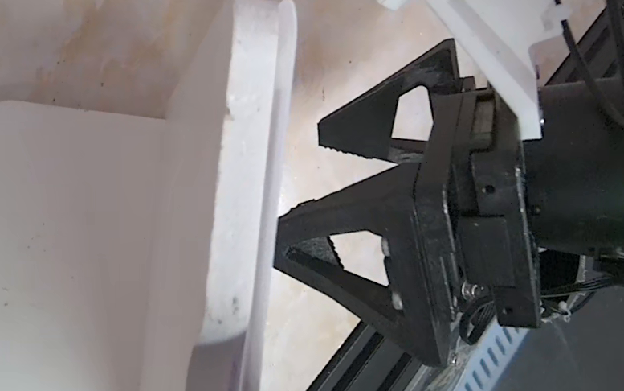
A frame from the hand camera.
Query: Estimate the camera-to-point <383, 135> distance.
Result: 29.1 cm
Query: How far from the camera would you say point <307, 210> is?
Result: 20.5 cm
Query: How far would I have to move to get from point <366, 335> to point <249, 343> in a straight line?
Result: 30.3 cm
